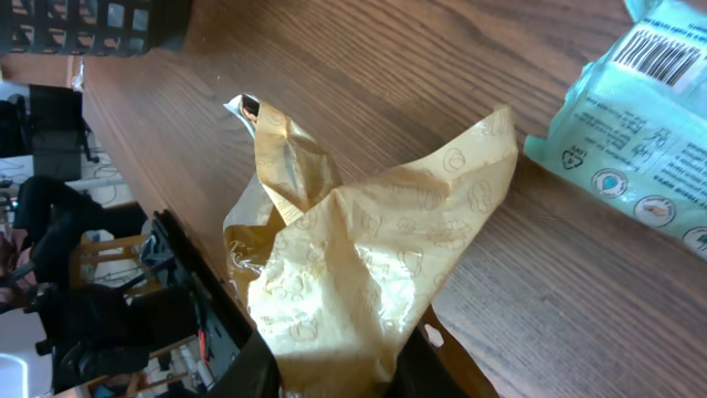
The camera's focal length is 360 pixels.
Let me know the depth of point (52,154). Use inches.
119.7 in

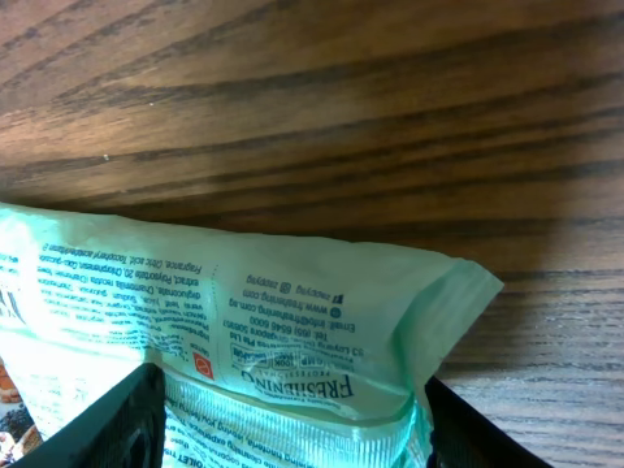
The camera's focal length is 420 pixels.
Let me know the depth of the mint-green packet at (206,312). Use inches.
3.1 in

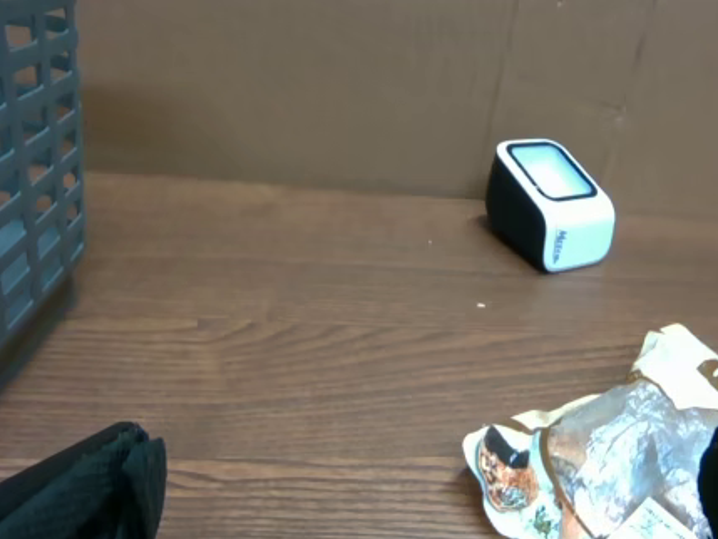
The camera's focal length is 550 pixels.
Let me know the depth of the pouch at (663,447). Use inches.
10.5 in

